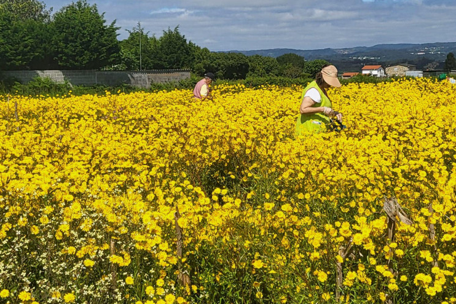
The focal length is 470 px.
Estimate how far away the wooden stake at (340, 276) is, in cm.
276.2
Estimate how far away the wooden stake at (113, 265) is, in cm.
287.5
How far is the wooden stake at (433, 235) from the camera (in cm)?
292.4
